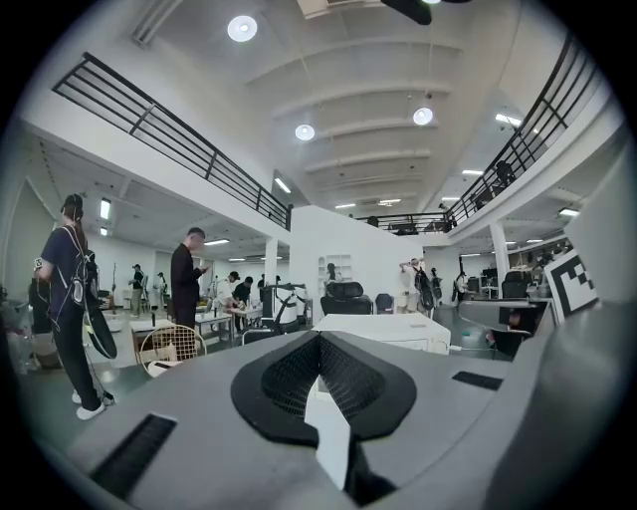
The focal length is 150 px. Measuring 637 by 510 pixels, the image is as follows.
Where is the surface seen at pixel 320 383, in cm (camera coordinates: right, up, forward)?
(1.0, -43.7, 41.9)

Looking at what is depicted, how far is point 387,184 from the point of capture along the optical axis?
703.3 centimetres

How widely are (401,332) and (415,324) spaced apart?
103 mm

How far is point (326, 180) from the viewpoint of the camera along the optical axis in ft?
23.21

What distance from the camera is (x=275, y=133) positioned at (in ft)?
14.10

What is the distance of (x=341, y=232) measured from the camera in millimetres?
4473

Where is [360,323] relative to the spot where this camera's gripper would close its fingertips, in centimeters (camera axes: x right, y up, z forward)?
(15.7, -20.8, 43.0)

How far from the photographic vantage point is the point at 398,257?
4003mm

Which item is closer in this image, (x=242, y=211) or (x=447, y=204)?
(x=242, y=211)

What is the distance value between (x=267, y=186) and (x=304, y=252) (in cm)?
241.2

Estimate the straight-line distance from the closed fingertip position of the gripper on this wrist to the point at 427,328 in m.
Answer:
0.47

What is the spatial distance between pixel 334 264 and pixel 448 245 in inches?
182.00

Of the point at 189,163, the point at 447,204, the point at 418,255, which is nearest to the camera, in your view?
the point at 189,163

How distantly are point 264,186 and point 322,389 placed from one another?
493.2 centimetres

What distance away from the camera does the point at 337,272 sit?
13.844ft

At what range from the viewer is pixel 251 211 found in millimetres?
3333

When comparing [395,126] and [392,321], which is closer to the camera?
[392,321]

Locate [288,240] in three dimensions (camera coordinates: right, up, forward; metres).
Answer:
(-1.001, 0.504, 4.945)

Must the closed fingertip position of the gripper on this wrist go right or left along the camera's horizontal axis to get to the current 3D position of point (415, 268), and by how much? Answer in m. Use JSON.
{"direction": "right", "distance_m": 2.277}

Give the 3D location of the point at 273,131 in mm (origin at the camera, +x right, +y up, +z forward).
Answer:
(-1539, 4252, 4181)

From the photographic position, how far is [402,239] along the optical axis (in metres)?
4.06

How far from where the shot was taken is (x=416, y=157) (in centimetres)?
512.2

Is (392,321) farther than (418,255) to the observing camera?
No

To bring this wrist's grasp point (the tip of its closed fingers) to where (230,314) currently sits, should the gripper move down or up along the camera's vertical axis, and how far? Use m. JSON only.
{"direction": "down", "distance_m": 1.177}

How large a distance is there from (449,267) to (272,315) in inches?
295.70

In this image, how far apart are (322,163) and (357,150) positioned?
161.8 cm

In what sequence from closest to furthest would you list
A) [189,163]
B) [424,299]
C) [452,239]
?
[189,163] < [424,299] < [452,239]
